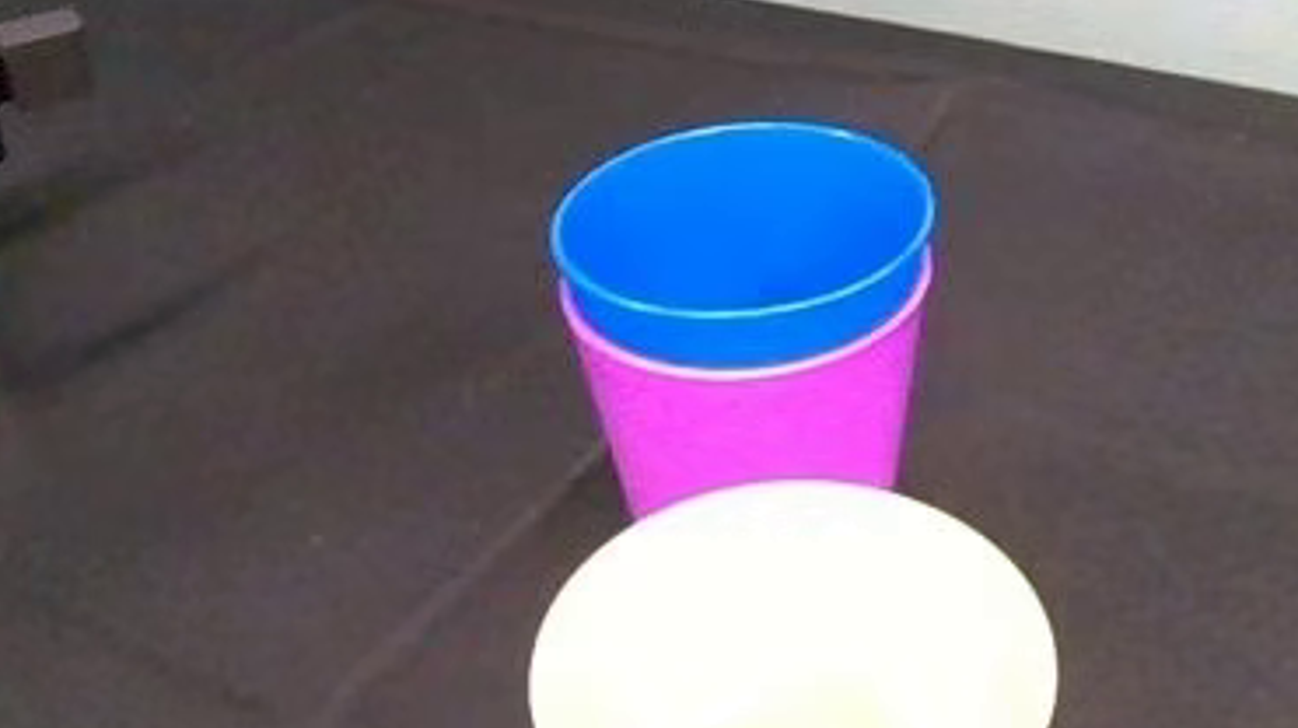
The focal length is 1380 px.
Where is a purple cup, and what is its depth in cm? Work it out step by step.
Pixel: (823, 418)
Edges: (594, 403), (912, 375)
Apparent span = √((912 - 594)² + (403 - 375)²) = 319 px
Actual span ≈ 5.5 cm
Distance from the camera = focal length · actual span / apparent span = 1380 · 5.5 / 319 = 23.8 cm
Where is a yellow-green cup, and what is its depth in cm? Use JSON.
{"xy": [799, 673], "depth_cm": 19.9}
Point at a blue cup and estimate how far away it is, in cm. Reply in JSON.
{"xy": [729, 243], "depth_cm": 26.5}
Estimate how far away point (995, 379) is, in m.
0.340
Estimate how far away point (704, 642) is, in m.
0.193
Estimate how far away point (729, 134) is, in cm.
25.4
